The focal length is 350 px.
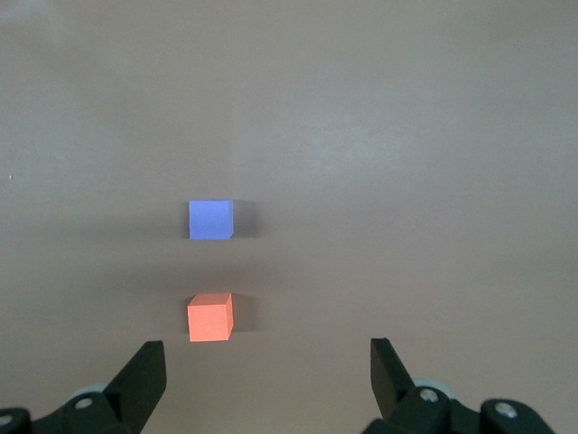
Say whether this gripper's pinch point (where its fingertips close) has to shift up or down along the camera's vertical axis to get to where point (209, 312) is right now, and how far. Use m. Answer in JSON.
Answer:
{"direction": "down", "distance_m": 0.088}

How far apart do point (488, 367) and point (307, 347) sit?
33.7 centimetres

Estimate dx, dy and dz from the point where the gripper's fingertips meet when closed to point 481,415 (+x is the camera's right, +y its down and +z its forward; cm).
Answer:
(6.5, -0.3, -6.5)

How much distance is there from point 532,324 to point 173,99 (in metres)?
0.743

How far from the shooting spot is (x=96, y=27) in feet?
1.819

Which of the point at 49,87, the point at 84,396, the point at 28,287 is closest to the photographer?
the point at 84,396

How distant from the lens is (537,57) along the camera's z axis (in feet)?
1.877

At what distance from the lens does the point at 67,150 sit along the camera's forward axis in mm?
577

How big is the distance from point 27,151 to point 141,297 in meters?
0.308

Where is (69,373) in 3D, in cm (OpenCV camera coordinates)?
(-40.0, 28.0, 62.3)

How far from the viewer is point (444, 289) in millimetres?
619

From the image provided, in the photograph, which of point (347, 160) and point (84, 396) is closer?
point (84, 396)

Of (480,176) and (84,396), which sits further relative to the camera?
(480,176)

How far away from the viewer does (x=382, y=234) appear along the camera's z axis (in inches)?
23.80

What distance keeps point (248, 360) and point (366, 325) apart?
0.722ft

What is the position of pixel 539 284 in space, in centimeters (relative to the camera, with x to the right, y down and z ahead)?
(44.5, 11.8, 62.0)

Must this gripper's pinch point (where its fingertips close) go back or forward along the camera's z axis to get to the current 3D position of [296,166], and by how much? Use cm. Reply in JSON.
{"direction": "forward", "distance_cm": 42.4}

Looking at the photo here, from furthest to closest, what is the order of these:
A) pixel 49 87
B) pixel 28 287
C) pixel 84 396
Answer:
1. pixel 28 287
2. pixel 49 87
3. pixel 84 396

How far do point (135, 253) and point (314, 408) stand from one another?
0.428m

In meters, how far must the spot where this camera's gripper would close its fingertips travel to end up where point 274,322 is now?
0.474

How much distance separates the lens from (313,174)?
1.934ft

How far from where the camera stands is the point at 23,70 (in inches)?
22.06

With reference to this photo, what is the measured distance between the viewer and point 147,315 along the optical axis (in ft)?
2.016

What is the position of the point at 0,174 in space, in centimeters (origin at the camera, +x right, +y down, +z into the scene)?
(-48.6, -7.4, 57.9)

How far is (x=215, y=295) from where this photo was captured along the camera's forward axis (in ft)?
1.973

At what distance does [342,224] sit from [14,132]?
0.566 meters

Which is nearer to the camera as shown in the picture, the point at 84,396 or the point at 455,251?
the point at 84,396
